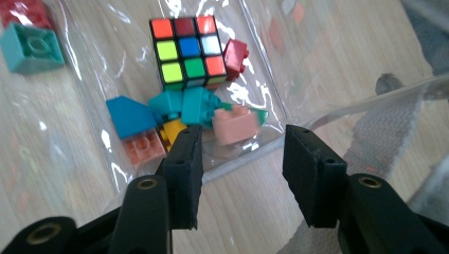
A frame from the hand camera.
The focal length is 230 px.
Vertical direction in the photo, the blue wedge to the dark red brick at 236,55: up.
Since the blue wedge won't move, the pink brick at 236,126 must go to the left in the image to meet it.
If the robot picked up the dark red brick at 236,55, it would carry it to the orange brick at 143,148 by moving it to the left in the frame.
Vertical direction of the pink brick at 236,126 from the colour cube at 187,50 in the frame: down
